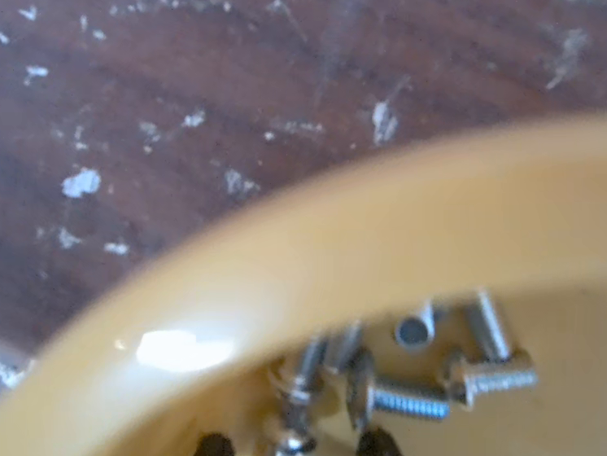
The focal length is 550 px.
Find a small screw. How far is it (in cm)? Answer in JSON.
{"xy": [469, 379], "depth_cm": 8.8}
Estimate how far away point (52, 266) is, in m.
0.104
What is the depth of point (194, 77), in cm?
9.2
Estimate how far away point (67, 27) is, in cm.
9.4
